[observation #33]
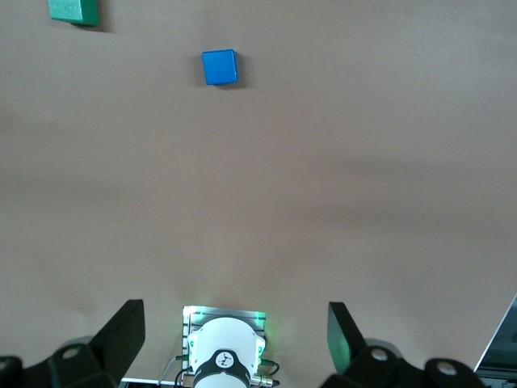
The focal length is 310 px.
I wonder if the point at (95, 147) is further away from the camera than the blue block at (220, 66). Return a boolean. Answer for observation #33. True
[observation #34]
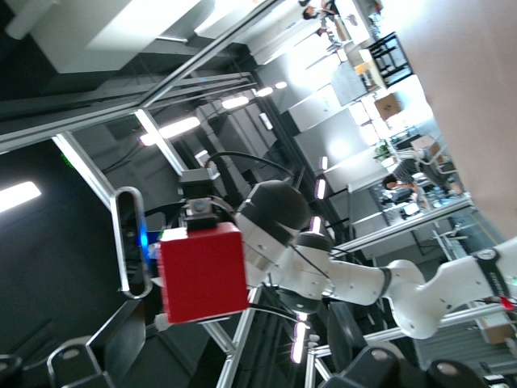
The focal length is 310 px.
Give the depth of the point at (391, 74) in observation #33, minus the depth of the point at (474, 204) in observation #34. -65.4cm
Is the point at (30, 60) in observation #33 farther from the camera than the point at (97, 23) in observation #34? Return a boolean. False
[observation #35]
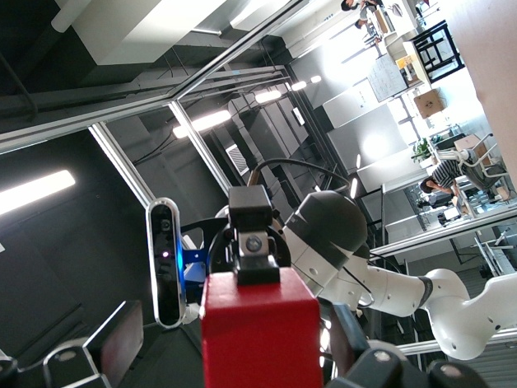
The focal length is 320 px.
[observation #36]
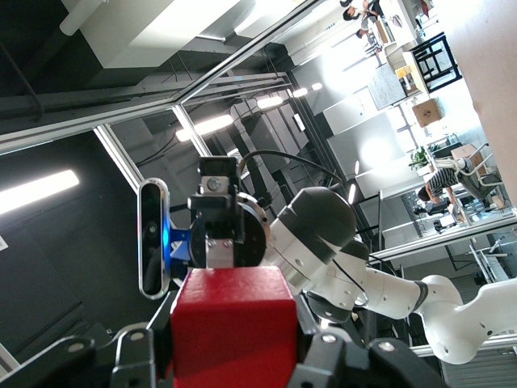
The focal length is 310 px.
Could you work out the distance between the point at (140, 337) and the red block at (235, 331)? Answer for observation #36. 3.8cm
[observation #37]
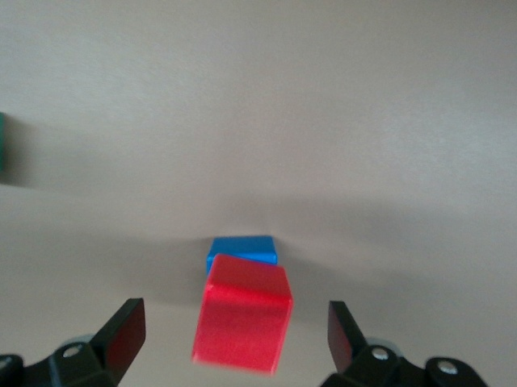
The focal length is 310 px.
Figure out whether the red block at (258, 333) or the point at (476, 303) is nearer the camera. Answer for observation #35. The red block at (258, 333)
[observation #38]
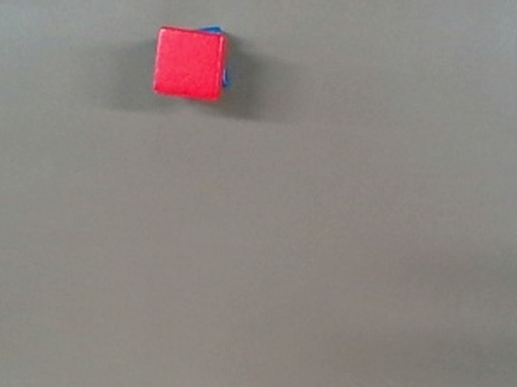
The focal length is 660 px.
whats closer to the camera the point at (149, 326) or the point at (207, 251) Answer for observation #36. The point at (149, 326)
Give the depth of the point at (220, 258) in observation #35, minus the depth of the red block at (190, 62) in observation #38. -26.4cm
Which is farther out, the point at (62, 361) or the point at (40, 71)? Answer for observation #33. The point at (40, 71)
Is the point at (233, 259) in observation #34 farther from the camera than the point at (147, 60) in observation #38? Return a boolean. False
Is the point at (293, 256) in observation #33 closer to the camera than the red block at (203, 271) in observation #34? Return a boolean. False
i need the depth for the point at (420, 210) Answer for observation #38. 61.7cm
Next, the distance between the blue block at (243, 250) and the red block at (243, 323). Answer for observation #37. 6.3cm
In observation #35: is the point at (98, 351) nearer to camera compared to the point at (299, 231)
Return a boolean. True
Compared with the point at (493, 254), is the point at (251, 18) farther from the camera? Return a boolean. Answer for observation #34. True
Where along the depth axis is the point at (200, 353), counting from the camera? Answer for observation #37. 17.4cm
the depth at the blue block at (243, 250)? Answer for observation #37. 22.7cm
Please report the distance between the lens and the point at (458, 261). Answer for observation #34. 78.4cm
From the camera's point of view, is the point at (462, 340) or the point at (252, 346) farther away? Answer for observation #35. The point at (462, 340)
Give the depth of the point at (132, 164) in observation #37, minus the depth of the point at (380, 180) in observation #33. -36.3cm
